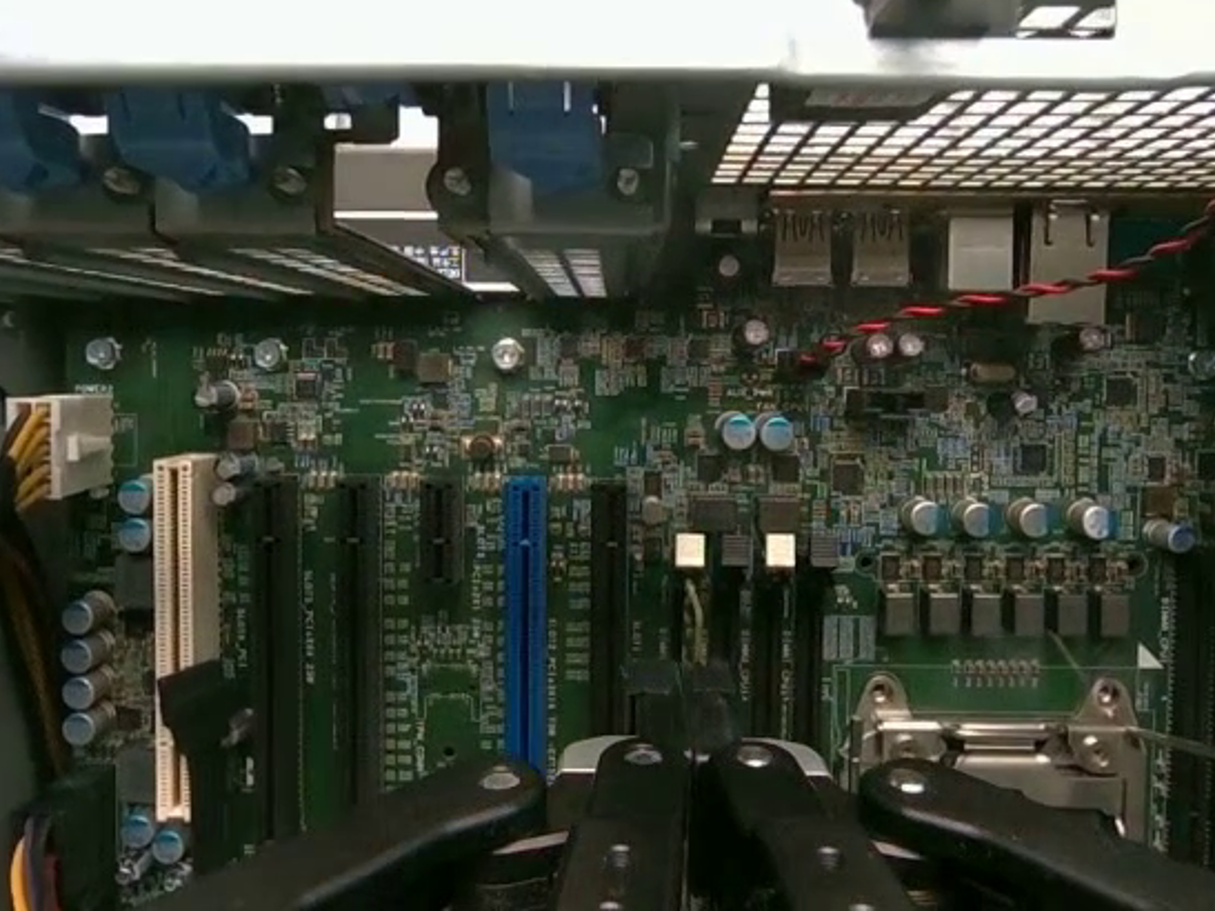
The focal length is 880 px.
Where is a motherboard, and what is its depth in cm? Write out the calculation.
Position in the image: (432, 523)
Edge pixels: (72, 607), (1174, 576)
Apparent size = √((1174 - 72)² + (607 - 576)²) = 1102 px
Actual size ≈ 27.2 cm
Depth = focal length · actual size / apparent size = 880 · 27.2 / 1102 = 21.7 cm
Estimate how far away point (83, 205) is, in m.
0.106
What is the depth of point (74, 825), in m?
0.202
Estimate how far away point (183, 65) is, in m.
0.066
